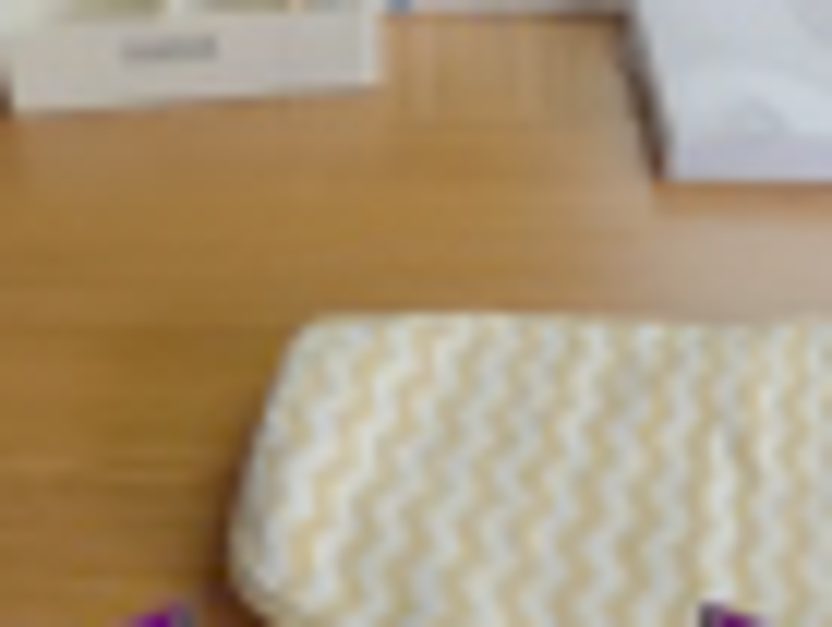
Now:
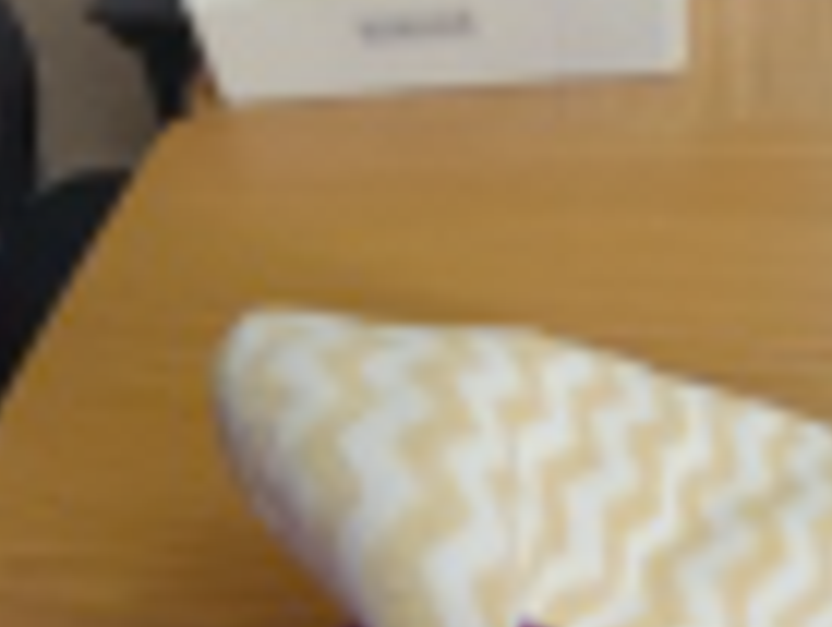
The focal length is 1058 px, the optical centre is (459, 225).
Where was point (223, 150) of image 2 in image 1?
[13, 152]
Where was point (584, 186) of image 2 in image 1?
[303, 168]
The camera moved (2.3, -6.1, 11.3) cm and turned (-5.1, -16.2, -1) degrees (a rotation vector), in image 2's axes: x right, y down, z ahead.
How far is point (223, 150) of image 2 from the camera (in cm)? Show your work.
Match in image 1: (13, 152)
Lens distortion: too large to triangulate
Depth ≈ 46.2 cm
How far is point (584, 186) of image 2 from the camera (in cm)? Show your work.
Match in image 1: (303, 168)
Lens distortion: small
Without the rotation = (303, 168) rotated by (5.1, 16.2, 1) degrees = (606, 72)
Parallax in y = 72 − 186 = -114 px
Pixels from centre = 72 − 225 = -153 px
Depth = (focal length × move down − pixels from centre × move ahead) / parallax = (1058 × (-6.1) − (-153) × 11.3) / (-114) = (-6453.8 − (-1728.9)) / (-114) = -4724.9 / (-114) = 41.4 cm
